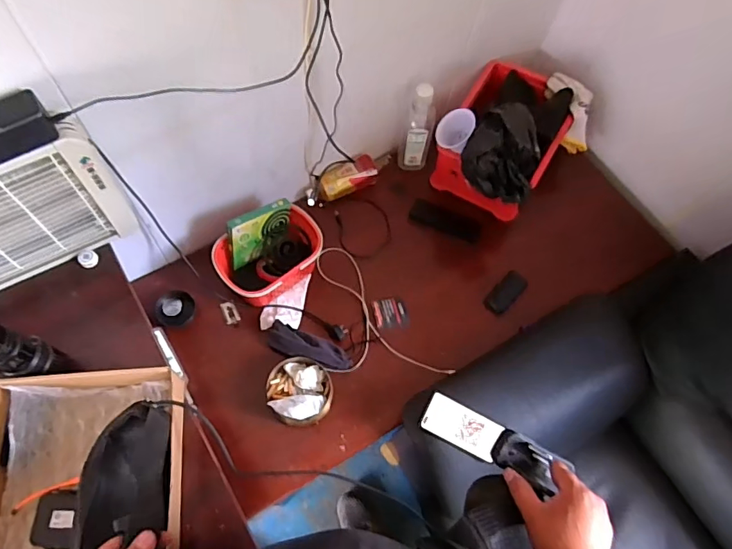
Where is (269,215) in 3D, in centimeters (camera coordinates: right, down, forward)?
(-21.1, -12.3, 103.9)

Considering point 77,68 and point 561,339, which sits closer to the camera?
point 77,68

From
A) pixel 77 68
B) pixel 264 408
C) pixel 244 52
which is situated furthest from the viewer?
pixel 264 408

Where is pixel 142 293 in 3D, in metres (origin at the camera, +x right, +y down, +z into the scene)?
(-0.526, 0.047, 1.095)

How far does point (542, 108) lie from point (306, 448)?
93.9 cm

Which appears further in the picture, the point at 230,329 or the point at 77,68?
the point at 230,329

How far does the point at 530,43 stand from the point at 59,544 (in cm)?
138.4

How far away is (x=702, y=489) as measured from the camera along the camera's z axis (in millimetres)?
1082

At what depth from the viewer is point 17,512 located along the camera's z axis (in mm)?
631

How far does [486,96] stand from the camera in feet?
3.841

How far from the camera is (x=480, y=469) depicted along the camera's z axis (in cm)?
88.4

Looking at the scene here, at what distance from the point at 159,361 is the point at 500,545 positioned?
0.566m

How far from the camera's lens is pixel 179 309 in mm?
1082

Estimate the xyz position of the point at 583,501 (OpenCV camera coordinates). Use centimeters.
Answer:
(24.0, 25.4, 54.6)

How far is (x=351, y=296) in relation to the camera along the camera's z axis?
3.689 ft

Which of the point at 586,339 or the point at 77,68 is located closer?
the point at 77,68

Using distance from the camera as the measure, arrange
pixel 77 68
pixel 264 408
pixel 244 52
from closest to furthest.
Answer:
pixel 77 68
pixel 244 52
pixel 264 408

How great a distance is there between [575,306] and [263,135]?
73.5cm

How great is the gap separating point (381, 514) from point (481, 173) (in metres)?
0.882

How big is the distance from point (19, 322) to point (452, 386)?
0.836 m

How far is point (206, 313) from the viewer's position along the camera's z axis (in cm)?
107.6

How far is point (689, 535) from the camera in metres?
1.054

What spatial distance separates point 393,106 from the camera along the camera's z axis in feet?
3.802
